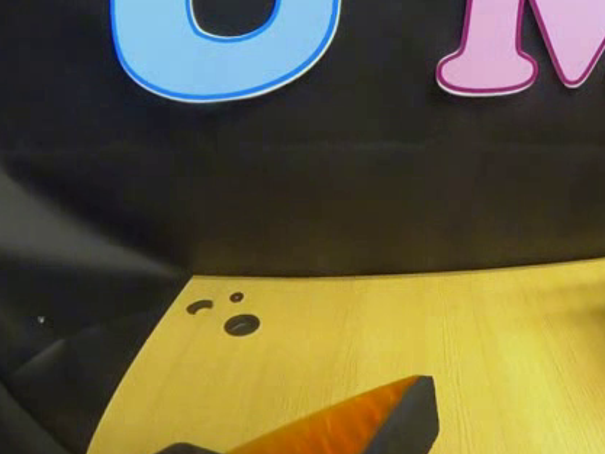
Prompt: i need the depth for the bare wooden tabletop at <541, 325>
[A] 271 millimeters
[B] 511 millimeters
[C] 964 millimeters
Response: B

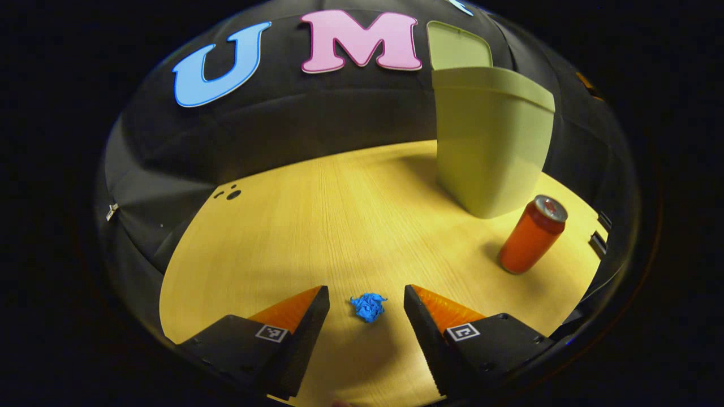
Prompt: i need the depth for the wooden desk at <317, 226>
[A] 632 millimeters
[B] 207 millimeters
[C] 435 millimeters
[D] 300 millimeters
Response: D

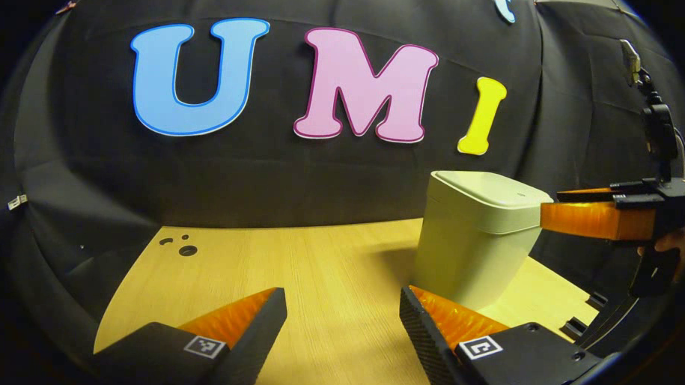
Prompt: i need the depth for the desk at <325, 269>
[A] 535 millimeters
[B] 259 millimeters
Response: A

